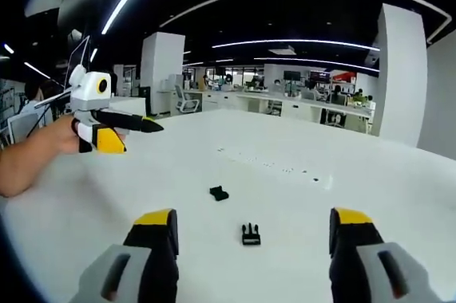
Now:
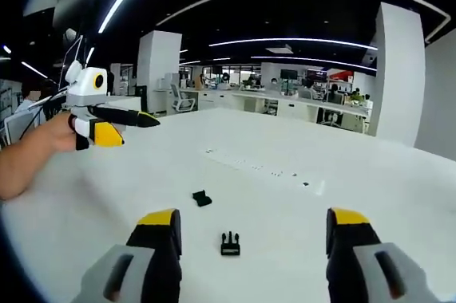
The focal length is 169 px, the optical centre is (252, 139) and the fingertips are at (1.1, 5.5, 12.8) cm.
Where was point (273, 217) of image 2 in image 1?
[287, 210]
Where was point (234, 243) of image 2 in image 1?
[254, 233]
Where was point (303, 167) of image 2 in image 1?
[309, 165]
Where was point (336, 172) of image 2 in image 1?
[342, 170]
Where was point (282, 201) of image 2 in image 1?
[294, 195]
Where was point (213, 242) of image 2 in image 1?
[233, 233]
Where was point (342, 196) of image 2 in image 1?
[348, 191]
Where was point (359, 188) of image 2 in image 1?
[364, 184]
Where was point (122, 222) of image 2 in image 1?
[125, 222]
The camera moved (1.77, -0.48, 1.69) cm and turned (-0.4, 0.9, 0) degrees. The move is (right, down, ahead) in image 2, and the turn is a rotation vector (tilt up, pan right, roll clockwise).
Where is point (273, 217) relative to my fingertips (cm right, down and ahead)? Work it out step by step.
In image 1: (287, 210)
Lens distortion: too large to triangulate
Depth ~ 20.0 cm
Right of the camera ~ 2.7 cm
Down from the camera ~ 10.1 cm
From the fingertips = (right, down, depth) - fingertips = (2.7, 10.1, 20.0) - (1.1, 5.5, 12.8) = (1.6, 4.6, 7.2) cm
Between the fingers? no
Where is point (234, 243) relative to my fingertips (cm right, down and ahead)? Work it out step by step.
In image 1: (254, 233)
Lens distortion: too large to triangulate
Depth ~ 15.1 cm
Right of the camera ~ -1.9 cm
Down from the camera ~ 10.9 cm
From the fingertips = (right, down, depth) - fingertips = (-1.9, 10.9, 15.1) - (1.1, 5.5, 12.8) = (-3.0, 5.4, 2.3) cm
Between the fingers? no
